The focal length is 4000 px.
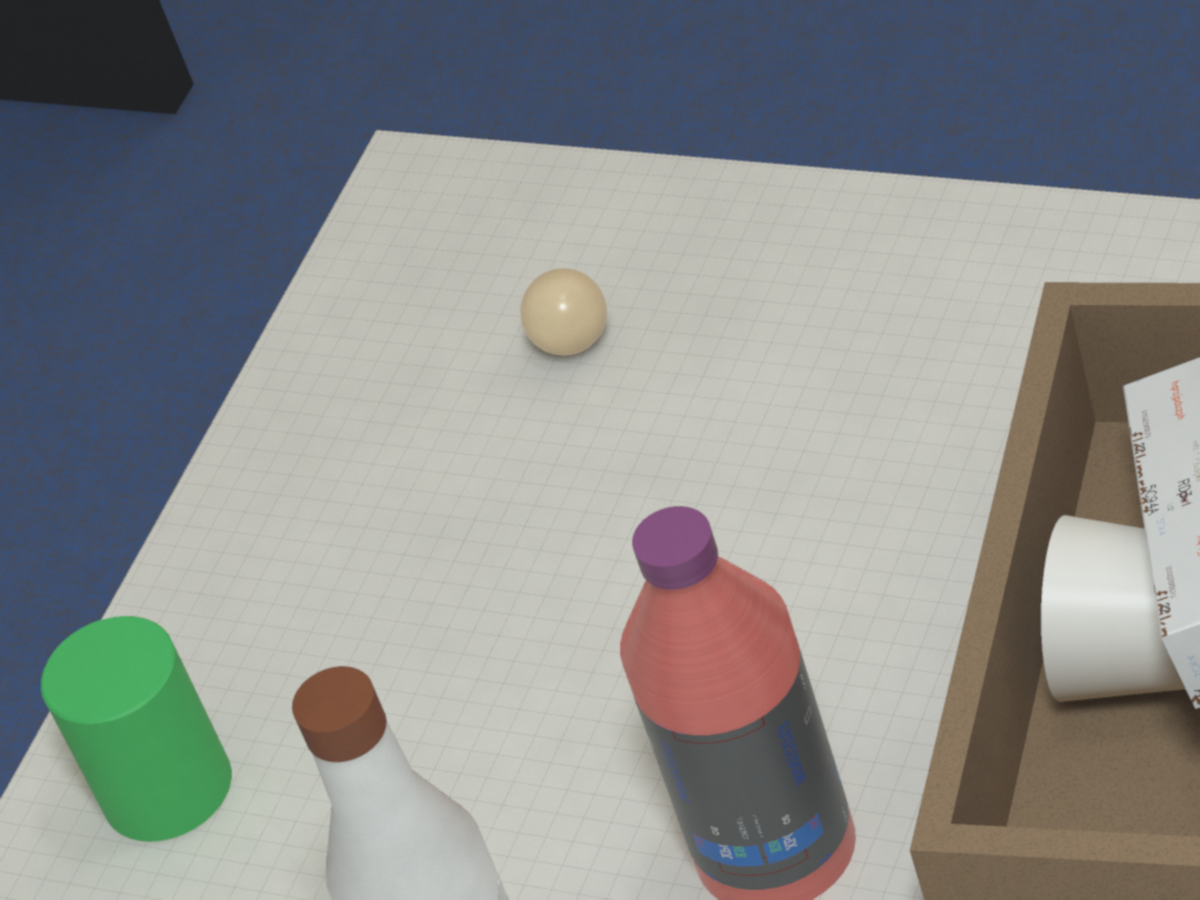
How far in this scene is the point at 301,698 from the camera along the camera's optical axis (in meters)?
1.41

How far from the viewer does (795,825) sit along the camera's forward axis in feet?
5.11

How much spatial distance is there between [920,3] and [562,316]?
1281 mm

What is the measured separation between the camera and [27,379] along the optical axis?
9.777ft

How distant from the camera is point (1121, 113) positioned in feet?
9.50

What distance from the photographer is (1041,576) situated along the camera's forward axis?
163.6 cm

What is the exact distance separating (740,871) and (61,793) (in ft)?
1.07

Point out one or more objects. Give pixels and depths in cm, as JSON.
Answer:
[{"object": "ball", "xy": [563, 311], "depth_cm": 180.9}]

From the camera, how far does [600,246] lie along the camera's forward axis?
74.15 inches

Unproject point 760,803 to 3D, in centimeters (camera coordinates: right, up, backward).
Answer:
(6.2, -13.6, -154.2)

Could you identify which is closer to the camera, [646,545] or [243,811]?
[646,545]

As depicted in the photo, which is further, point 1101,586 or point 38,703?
point 38,703

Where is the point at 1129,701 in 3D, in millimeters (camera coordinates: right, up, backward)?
(214, -102, -1616)

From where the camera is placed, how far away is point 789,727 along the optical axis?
1.53 m

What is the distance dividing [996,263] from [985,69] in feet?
3.85

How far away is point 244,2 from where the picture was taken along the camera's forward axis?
323.3 centimetres

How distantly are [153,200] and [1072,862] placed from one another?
172.5cm

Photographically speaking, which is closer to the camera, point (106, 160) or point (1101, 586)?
point (1101, 586)
